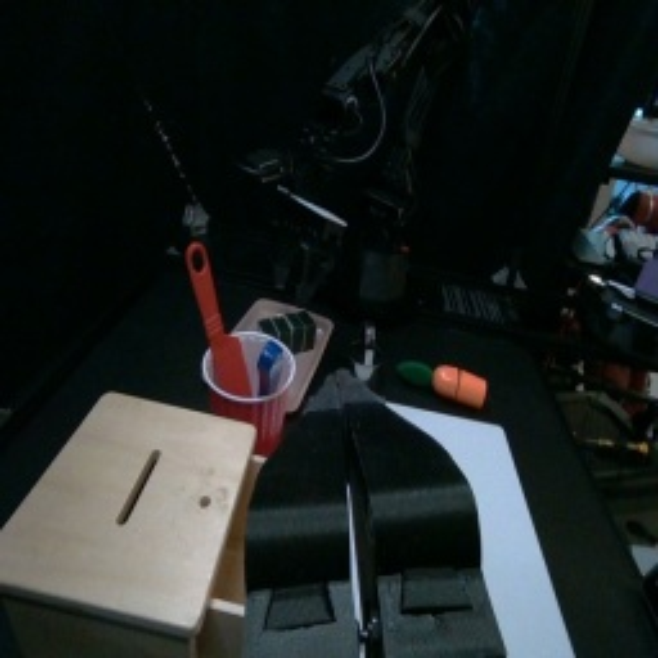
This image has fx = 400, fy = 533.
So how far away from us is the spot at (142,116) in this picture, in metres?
It's about 0.700 m away.
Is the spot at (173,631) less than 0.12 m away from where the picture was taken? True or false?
false
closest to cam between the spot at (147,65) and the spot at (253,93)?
That would be the spot at (147,65).
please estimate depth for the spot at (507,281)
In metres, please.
Around 0.851 m.
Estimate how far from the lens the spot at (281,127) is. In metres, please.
0.819 m from the camera.
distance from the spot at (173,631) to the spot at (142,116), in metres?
Roughly 0.681 m in a straight line.
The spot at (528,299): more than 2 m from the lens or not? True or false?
false
